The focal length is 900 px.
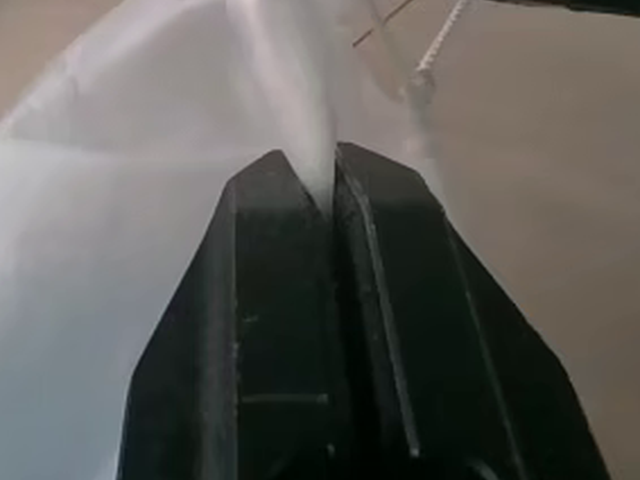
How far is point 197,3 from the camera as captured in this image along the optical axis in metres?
0.128

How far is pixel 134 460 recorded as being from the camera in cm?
6.2

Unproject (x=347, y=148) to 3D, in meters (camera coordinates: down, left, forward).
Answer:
(-0.010, -0.003, 0.093)

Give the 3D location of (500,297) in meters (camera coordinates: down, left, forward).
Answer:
(0.004, -0.014, 0.072)

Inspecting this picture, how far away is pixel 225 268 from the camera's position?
2.83 inches

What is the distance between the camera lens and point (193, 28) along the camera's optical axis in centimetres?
12.9

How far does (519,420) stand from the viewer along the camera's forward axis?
0.211 ft

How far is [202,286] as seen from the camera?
0.072 metres

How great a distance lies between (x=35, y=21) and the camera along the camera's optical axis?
1.185ft

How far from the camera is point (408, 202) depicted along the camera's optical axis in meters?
0.080

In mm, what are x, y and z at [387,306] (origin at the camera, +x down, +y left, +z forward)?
(5, -5, 69)

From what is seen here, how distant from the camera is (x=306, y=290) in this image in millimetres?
69
